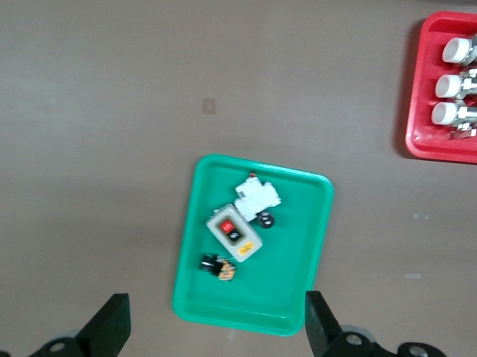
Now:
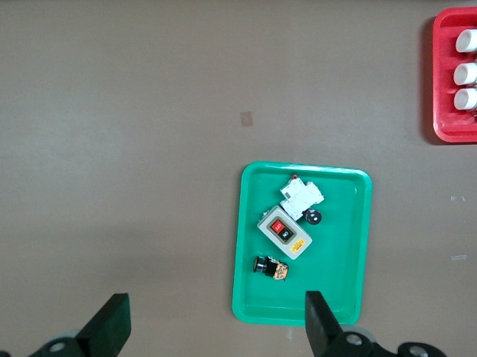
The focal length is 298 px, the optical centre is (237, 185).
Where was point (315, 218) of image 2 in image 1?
[268, 222]
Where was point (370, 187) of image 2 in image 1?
[332, 195]
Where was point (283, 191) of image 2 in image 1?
[238, 189]
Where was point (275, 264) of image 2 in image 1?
[221, 264]
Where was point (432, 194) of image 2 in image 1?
[395, 209]
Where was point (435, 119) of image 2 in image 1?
[409, 130]
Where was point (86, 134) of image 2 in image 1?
[31, 102]
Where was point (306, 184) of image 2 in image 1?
[263, 184]
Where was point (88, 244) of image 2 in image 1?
[26, 221]
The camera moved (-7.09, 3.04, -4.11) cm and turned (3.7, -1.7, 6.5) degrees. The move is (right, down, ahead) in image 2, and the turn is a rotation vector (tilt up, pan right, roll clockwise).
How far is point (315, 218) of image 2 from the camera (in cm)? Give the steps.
In image 1: (268, 222)
Lens distortion: small
Without the rotation = (268, 222) rotated by (-3.7, 1.7, -6.5) degrees = (282, 238)
Parallax in x = 282 - 315 = -33 px
Pixels from centre = 282 - 237 = 45 px
Depth = (focal length · move right - pixels from centre · move ahead) / parallax = (298 · (-7.09) - 45 · (-4.11)) / (-33) = (-2112.82 - (-184.95)) / (-33) = -1927.87 / (-33) = 58.4 cm
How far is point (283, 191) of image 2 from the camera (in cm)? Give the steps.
In image 1: (238, 189)
Lens distortion: small
Without the rotation = (238, 189) rotated by (-3.7, 1.7, -6.5) degrees = (248, 208)
Parallax in x = 248 - 283 = -35 px
Pixels from centre = 248 - 237 = 11 px
Depth = (focal length · move right - pixels from centre · move ahead) / parallax = (298 · (-7.09) - 11 · (-4.11)) / (-35) = (-2112.82 - (-45.21)) / (-35) = -2067.61 / (-35) = 59.1 cm
